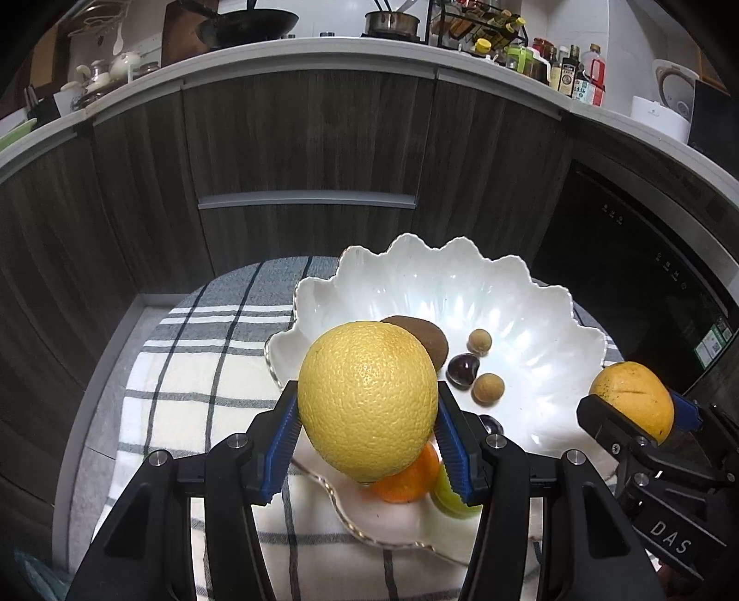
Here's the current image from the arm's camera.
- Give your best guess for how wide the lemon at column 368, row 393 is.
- approx. 5.0 centimetres
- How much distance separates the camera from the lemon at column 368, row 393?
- approx. 8.8 centimetres
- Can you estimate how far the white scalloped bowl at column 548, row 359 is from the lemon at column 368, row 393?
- approx. 23.5 centimetres
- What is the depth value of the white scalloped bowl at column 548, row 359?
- approx. 23.8 centimetres
